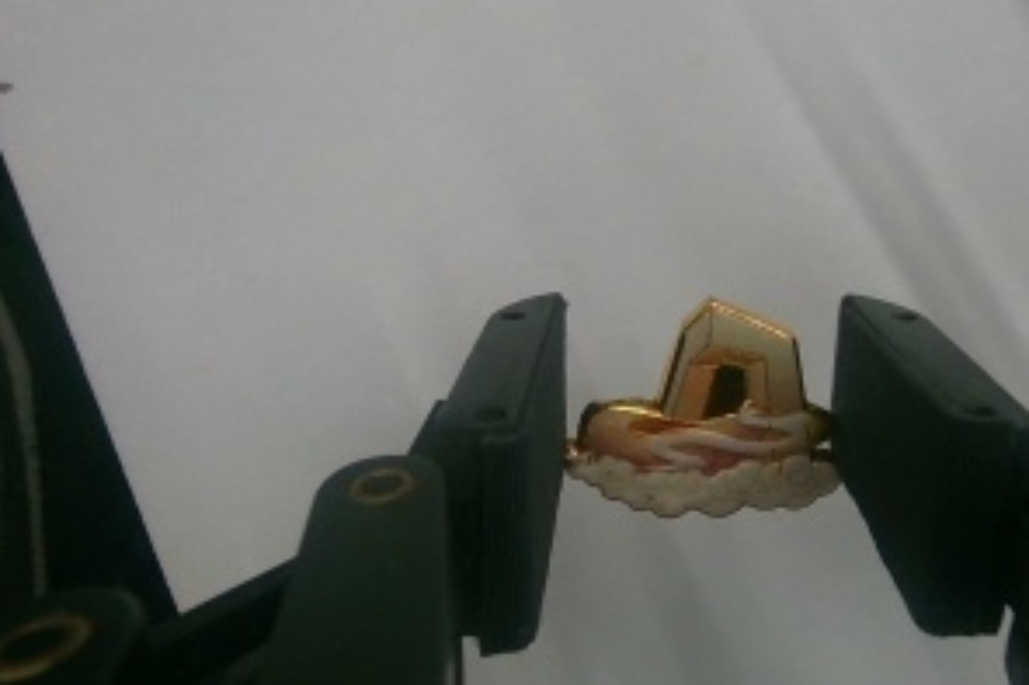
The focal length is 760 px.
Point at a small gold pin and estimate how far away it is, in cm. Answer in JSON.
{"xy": [707, 450], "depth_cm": 9.1}
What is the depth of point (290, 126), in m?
0.161
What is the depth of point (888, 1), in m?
0.187
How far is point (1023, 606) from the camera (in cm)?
6.9
